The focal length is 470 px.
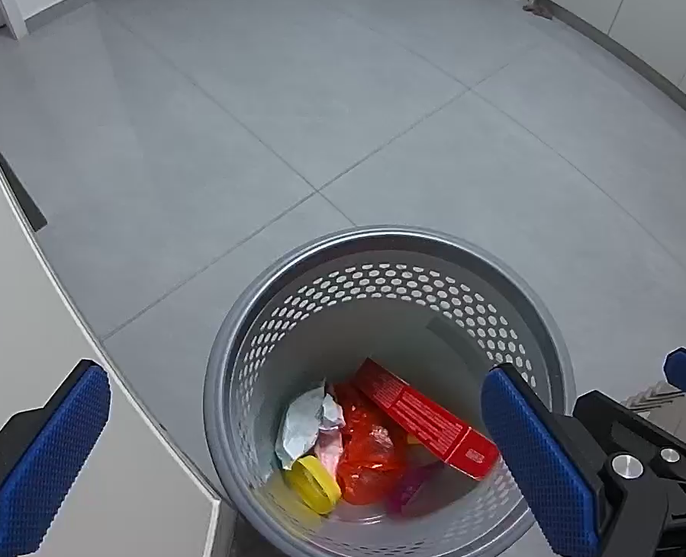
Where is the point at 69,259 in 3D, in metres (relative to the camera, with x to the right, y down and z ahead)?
(-0.732, -0.039, 1.107)

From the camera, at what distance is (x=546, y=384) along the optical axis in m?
0.330

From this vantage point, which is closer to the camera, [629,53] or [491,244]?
[491,244]

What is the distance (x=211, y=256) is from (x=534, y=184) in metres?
0.977

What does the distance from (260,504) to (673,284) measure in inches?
57.31

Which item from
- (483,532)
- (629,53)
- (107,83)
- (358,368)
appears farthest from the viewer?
(629,53)

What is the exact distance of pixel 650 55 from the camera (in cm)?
164.2

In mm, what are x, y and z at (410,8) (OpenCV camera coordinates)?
(325, -1173, 1799)

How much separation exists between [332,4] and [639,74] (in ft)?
4.927

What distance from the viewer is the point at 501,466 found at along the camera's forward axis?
14.02 inches

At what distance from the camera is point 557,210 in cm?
130.4

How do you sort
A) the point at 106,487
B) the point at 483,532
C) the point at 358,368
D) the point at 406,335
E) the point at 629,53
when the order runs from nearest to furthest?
the point at 106,487 < the point at 483,532 < the point at 406,335 < the point at 358,368 < the point at 629,53

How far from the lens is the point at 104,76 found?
4.836ft

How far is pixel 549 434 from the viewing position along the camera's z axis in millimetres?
82

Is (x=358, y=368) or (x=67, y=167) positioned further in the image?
(x=67, y=167)

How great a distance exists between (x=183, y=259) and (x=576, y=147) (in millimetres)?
1330

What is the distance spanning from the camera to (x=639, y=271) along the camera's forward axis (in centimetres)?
122.6

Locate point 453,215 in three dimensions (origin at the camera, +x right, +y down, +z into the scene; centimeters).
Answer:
(30.8, -17.1, 126.6)

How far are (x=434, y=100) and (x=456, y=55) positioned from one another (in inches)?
13.09

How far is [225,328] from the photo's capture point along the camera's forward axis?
31.2 centimetres

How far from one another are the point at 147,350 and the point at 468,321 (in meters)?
0.842

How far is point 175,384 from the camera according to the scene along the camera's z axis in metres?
0.989

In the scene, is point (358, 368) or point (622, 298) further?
point (622, 298)
